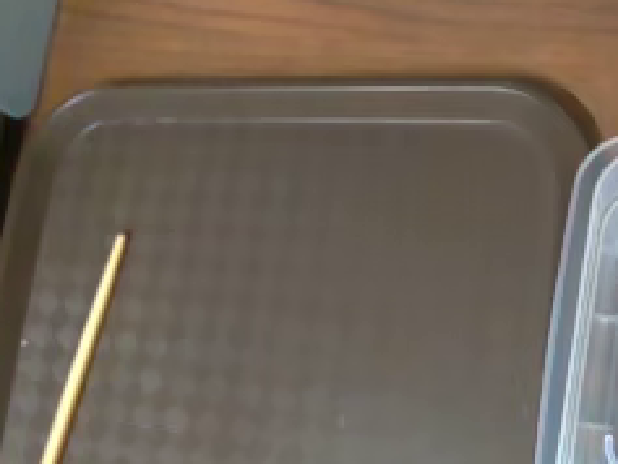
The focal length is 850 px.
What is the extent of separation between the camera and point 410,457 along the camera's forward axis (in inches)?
14.34

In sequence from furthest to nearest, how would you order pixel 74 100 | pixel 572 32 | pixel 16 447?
pixel 74 100 → pixel 16 447 → pixel 572 32

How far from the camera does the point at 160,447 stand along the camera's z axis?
40.6cm

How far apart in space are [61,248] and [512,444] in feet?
0.841

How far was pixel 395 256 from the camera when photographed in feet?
1.289

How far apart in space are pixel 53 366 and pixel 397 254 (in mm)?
189

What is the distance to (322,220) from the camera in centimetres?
41.1

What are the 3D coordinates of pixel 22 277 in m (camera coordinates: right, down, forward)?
(-0.153, 0.025, 0.459)

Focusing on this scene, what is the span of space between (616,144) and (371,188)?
15.2cm

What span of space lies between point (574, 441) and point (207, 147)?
0.256 metres

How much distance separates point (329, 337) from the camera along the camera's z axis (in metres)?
0.393

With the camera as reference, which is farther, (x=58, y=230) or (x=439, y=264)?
(x=58, y=230)

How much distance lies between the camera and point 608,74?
1.262 ft

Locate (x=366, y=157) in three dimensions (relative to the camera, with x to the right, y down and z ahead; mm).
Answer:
(28, -35, 412)

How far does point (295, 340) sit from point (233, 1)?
190 mm

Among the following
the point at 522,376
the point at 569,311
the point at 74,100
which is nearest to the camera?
the point at 569,311

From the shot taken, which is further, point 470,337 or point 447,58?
point 447,58

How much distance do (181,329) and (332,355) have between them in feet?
0.265

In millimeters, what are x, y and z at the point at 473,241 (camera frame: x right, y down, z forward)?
(75, 4, 382)

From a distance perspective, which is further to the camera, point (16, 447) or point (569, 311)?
point (16, 447)

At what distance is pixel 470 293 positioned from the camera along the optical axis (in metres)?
0.376

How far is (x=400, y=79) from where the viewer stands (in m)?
0.419

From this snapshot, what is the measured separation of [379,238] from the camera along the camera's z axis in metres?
0.398
